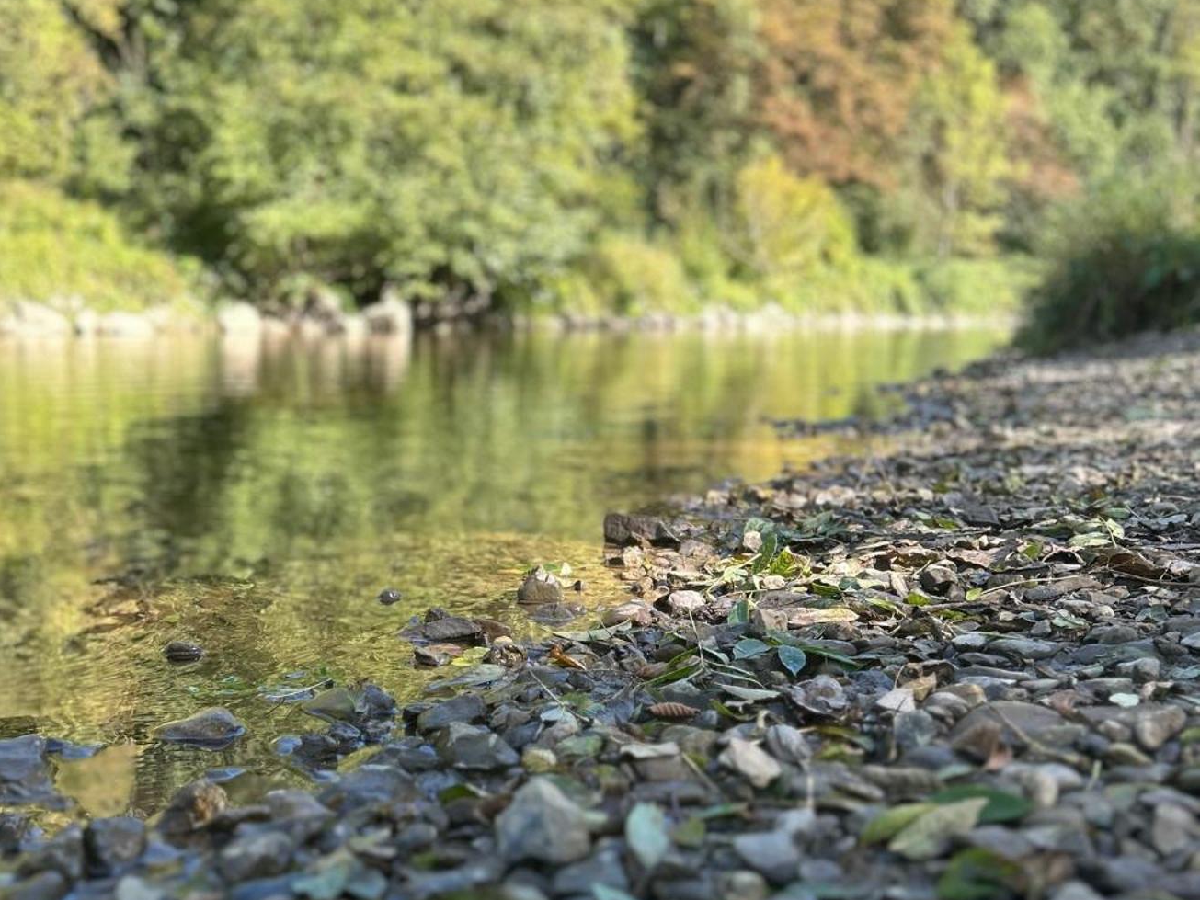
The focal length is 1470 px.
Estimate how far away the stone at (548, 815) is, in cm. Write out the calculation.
Endpoints: (494, 825), (589, 825)
True size ≈ 5.1 cm
Size in pixels = 589 - 494 = 95 px
Distance from the camera = focal length * true size / size in pixels = 1470 * 5.1 / 95 = 78.9 cm
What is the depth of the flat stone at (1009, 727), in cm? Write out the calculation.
Endpoints: (952, 745), (1081, 726)
True size ≈ 7.8 cm
Size in pixels = sqrt((1081 - 952)^2 + (745 - 726)^2) = 130 px
Distance from the camera = focal length * true size / size in pixels = 1470 * 7.8 / 130 = 88.2 cm
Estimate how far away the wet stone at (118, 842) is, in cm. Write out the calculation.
Endpoints: (83, 843), (145, 843)
True size ≈ 3.8 cm
Size in pixels = 145 - 83 = 62 px
Distance from the camera = focal length * true size / size in pixels = 1470 * 3.8 / 62 = 90.1 cm
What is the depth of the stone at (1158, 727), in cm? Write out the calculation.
Endpoints: (1131, 719), (1187, 719)
True size ≈ 3.3 cm
Size in pixels = 1187 - 1131 = 56 px
Distance from the camera = focal length * true size / size in pixels = 1470 * 3.3 / 56 = 86.6 cm
